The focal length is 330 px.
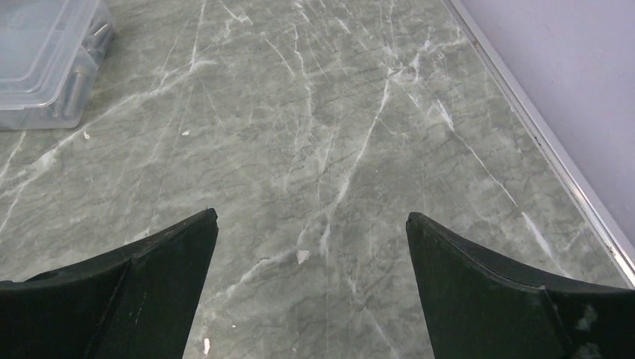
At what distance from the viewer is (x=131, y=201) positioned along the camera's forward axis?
226 millimetres

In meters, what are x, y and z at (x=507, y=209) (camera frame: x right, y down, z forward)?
(0.129, 0.022, 0.227)

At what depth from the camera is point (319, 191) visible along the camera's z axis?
231 millimetres

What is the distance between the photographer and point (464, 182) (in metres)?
0.236

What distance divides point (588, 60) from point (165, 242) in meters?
0.326

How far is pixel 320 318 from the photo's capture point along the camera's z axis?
192 millimetres

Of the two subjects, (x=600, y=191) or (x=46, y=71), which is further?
(x=600, y=191)

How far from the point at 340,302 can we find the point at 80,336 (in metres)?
0.148

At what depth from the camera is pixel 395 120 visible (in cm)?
26.2

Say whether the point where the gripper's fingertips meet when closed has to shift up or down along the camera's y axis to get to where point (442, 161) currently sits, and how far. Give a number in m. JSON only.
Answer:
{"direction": "up", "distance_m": 0.031}

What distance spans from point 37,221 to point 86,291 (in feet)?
0.676

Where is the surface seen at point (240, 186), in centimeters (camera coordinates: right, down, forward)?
(-5.9, 0.6, 23.2)

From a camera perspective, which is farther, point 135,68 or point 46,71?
point 135,68

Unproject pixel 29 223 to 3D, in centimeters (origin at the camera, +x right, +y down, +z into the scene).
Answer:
(-19.8, 3.1, 21.7)

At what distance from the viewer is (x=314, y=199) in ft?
0.749

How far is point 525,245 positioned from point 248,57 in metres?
0.266

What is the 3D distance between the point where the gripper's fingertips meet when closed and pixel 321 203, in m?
0.078

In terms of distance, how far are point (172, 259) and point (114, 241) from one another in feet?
0.452

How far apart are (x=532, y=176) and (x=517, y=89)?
0.317 ft

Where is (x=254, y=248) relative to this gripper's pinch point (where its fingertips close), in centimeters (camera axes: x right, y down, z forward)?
(-3.9, 2.7, 6.2)

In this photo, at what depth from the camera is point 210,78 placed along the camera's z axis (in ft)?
0.922

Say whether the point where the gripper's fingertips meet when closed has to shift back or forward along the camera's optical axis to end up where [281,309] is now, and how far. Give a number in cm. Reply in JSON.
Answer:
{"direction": "forward", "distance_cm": 4.5}

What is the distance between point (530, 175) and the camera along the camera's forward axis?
240 millimetres

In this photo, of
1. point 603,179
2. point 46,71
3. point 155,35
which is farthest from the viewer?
point 155,35

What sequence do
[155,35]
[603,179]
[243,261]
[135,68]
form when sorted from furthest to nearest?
[155,35], [135,68], [603,179], [243,261]

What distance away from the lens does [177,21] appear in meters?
0.316

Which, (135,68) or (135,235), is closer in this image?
(135,235)
